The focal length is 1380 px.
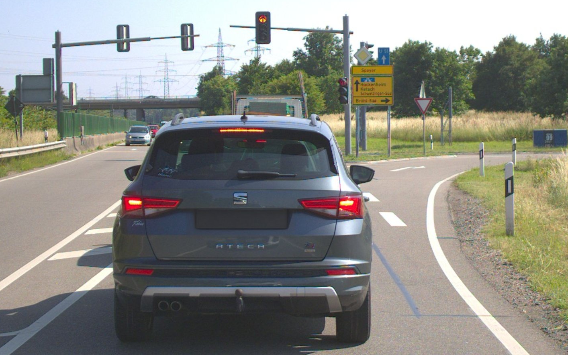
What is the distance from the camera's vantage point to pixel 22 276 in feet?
45.8

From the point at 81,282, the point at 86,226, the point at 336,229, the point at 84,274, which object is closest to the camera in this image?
the point at 336,229

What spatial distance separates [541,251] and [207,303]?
902cm

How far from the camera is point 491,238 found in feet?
64.5

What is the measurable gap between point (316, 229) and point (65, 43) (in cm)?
6257

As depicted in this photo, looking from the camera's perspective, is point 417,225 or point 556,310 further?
point 417,225

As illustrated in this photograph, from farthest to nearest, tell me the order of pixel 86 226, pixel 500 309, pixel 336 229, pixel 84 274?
pixel 86 226 → pixel 84 274 → pixel 500 309 → pixel 336 229

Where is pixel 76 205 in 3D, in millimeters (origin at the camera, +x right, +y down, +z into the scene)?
(-3893, 517, 25943)

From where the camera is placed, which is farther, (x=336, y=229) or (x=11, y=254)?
(x=11, y=254)

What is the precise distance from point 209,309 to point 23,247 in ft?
28.6

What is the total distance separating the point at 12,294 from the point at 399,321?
12.4ft

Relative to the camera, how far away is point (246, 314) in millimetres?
8883

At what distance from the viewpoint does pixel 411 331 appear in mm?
10469

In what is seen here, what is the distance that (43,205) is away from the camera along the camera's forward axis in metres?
26.3

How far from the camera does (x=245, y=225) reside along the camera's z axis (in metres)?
8.97

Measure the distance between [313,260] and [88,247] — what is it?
8783 mm

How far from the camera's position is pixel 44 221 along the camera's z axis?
21783 mm

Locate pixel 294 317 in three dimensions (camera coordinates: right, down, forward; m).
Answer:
(0.07, 0.91, 9.03)

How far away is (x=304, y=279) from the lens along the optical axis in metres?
8.92

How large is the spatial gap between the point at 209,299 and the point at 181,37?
62.3 metres

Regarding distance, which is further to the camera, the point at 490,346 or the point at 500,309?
the point at 500,309

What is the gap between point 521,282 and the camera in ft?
46.6

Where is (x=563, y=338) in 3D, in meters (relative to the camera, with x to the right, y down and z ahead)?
(2.11, 1.21, 10.38)
